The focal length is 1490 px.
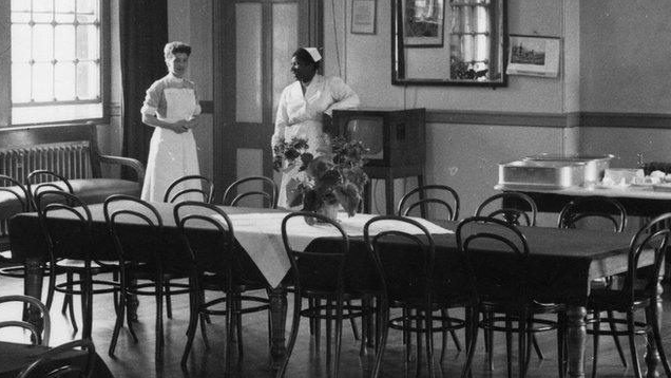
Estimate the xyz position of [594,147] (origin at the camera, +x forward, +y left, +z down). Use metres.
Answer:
(11.13, -1.94, -0.31)

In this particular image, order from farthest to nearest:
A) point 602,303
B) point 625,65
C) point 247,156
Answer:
point 247,156 → point 625,65 → point 602,303

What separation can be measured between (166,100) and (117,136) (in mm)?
2052

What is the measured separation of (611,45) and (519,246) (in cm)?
467

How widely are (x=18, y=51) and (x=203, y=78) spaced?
171cm

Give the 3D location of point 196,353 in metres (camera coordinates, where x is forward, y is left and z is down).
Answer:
(7.76, 0.72, 0.85)

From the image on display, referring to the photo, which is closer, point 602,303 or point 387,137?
point 602,303

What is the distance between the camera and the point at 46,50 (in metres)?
12.3

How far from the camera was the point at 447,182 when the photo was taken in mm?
11691

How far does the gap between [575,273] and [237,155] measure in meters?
6.88

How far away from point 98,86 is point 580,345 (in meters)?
7.33

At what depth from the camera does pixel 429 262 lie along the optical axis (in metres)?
6.65

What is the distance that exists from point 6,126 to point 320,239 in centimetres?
550

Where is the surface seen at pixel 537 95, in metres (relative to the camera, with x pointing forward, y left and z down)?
(11.20, -1.52, -0.70)

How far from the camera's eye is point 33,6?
12.2 m

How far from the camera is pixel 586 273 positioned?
21.0ft

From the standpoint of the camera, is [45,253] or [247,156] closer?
[45,253]

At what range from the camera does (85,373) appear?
4.49 m

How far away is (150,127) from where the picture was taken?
12794mm

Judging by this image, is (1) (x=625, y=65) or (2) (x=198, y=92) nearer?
(1) (x=625, y=65)

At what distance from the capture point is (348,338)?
8.15m

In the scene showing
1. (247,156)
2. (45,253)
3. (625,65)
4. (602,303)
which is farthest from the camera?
(247,156)

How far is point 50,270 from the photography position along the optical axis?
7.91m
